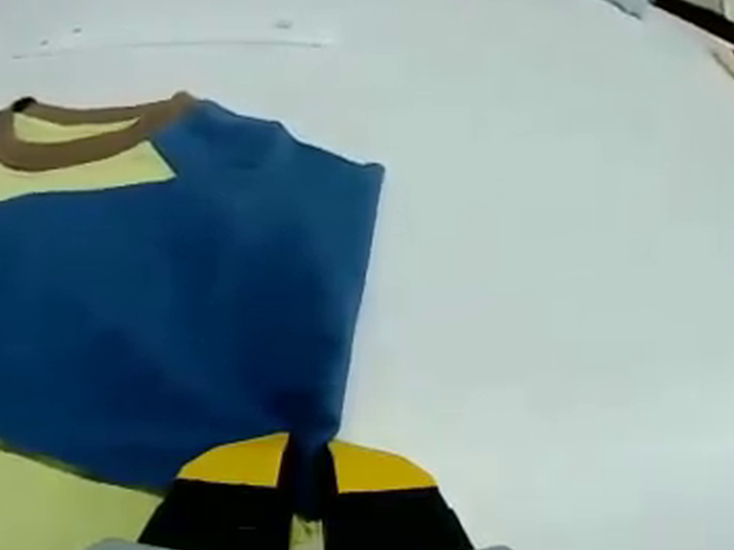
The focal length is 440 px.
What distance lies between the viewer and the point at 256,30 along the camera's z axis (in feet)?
0.979

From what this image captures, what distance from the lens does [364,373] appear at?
141 mm

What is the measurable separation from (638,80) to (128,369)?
0.463 m

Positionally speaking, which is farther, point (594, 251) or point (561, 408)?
point (594, 251)

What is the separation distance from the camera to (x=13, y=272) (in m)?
0.136

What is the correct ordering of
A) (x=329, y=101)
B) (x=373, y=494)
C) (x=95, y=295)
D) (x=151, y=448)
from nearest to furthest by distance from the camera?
1. (x=373, y=494)
2. (x=151, y=448)
3. (x=95, y=295)
4. (x=329, y=101)

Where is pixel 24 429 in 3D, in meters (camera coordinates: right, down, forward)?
(-0.106, 0.053, 0.103)

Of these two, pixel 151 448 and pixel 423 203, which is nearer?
pixel 151 448

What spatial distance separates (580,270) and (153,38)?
33.7 centimetres

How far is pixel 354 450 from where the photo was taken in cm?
10.2

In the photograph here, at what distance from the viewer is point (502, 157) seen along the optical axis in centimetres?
22.3

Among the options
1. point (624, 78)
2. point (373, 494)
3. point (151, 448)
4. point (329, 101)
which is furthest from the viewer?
point (624, 78)

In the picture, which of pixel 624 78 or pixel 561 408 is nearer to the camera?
pixel 561 408

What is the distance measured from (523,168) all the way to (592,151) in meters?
0.065

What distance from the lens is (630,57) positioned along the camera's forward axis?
1.270 feet

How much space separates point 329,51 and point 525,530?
29.8cm

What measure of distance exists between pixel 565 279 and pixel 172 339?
0.155 meters

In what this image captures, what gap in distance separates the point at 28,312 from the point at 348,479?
5.07 inches

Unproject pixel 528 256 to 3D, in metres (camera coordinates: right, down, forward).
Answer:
(0.069, -0.007, 0.181)

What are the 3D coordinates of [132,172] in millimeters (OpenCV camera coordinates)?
(-108, -47, 180)

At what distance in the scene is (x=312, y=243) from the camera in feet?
0.532

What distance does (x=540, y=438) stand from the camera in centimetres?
13.2

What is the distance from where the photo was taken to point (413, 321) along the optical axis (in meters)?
0.155
